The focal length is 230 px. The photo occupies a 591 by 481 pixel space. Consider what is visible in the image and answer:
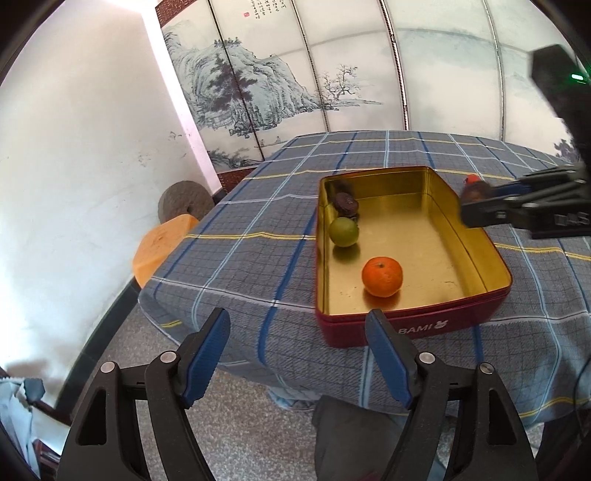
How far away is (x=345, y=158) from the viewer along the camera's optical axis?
0.497 metres

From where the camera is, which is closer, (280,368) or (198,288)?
(280,368)

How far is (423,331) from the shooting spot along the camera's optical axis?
0.522 feet

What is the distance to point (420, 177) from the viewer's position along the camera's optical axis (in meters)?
0.301

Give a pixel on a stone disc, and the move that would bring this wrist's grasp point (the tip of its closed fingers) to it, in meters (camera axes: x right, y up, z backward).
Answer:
(185, 198), offset (-0.808, 0.413, -1.356)

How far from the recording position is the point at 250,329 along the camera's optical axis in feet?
0.725

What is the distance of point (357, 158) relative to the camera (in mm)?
481

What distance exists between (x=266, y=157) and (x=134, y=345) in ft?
4.902

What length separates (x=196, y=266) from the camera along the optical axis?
1.069 feet

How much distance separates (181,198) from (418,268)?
63.37 inches

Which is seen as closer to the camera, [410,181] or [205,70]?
[410,181]

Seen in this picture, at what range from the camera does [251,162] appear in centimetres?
153.3

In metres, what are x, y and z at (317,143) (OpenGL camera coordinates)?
(0.065, 0.329, -0.644)

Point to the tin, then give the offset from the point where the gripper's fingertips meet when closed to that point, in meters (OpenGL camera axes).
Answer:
[477,237], offset (0.193, 0.049, -0.055)

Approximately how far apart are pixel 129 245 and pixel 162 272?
124.4cm

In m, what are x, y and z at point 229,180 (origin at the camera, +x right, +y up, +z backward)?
(-0.545, 0.565, -1.730)

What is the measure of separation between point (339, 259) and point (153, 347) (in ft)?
4.053

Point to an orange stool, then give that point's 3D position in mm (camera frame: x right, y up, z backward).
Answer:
[163, 244], at (-505, 22, -756)

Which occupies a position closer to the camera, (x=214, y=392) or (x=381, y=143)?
(x=381, y=143)

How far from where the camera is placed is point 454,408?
11.8 cm
